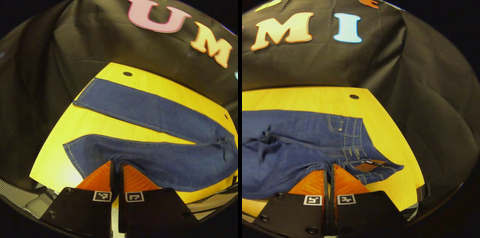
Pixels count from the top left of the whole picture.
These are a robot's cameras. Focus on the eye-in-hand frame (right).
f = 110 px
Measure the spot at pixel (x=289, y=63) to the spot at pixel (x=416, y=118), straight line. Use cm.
approx. 91.9 cm
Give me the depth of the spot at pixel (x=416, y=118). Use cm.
approx. 75.1 cm
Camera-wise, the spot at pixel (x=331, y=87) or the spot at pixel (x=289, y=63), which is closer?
the spot at pixel (x=289, y=63)
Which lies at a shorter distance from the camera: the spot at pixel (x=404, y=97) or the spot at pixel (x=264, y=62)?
the spot at pixel (x=264, y=62)
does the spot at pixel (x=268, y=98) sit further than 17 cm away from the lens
yes
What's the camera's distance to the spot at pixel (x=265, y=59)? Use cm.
approx. 31.5 cm
